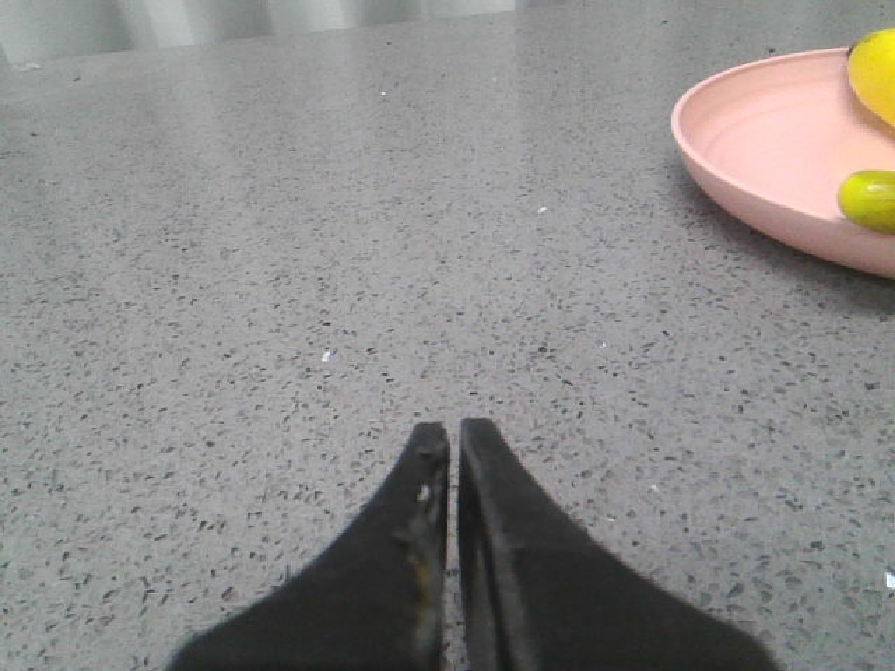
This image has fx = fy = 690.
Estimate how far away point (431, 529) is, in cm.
7.8
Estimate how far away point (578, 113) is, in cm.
38.9
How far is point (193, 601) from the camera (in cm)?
15.6
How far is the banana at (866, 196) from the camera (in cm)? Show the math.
Physical size ≈ 1.5 cm
Endpoints: (866, 171), (866, 227)
Size in the image = 227 − 171 = 56 px
Distance = focal length × physical size / size in the image = 690 × 1.5 / 56 = 18.5 cm
